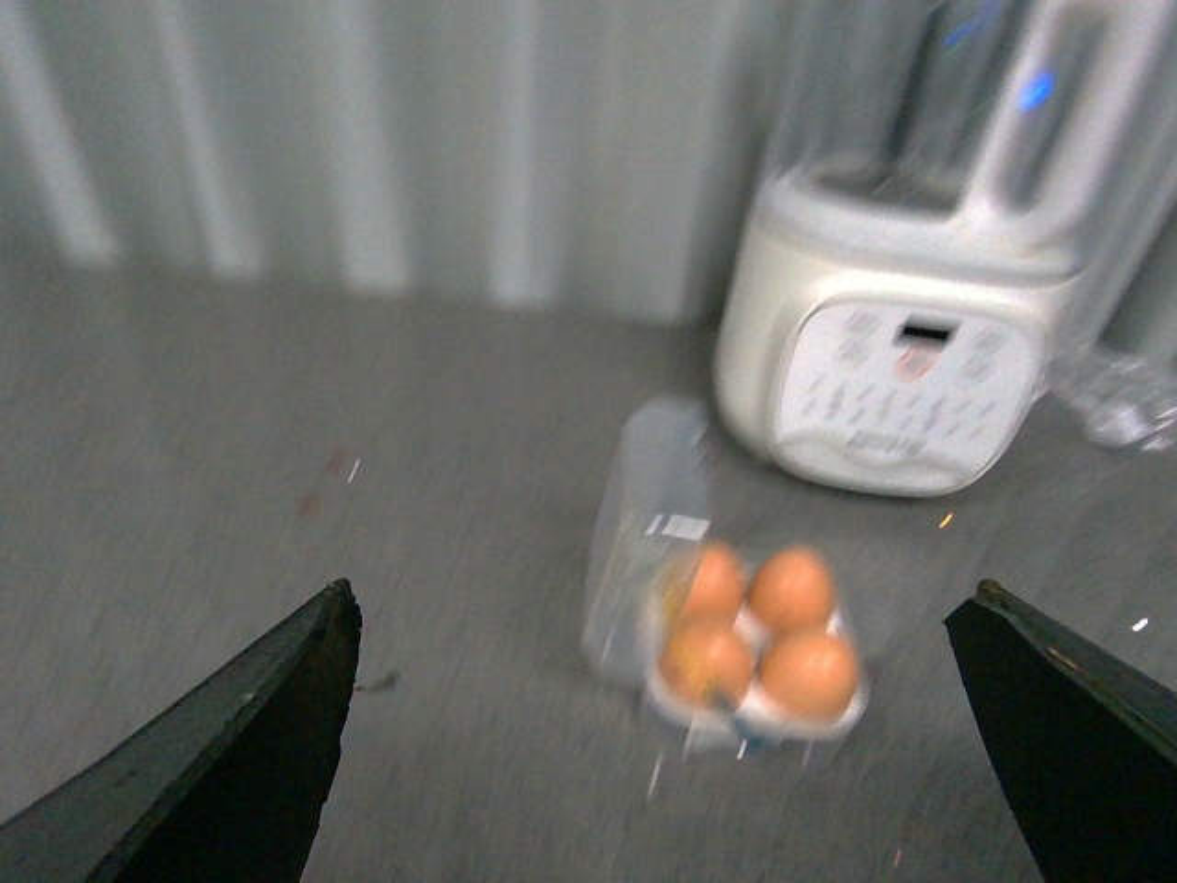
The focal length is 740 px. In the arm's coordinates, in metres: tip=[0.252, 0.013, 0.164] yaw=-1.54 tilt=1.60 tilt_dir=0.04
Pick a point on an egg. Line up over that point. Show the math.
Egg: pixel (811, 666)
Where the gripper would land: below the picture
Offset right in the picture ≈ 0.095 m
Offset up in the picture ≈ 0.149 m
Picture right, in the arm's axes = (cos(yaw), sin(yaw)) = (cos(-1.54), sin(-1.54)) = (0.031, -1.000)
Picture up, in the arm's axes = (-sin(yaw), cos(yaw)) = (1.000, 0.031)
Move = offset right × picture right + offset up × picture up = 0.095 × (0.031, -1.000) + 0.149 × (1.000, 0.031) = (0.152, -0.090) m
Target = tip + move = (0.252, 0.013) + (0.152, -0.090) = (0.404, -0.077) m
Distance to move = √(0.152² + (-0.090)²) = 0.177 m
Lined up already (within 0.02 m)? 0.177 ≥ 0.02, so no
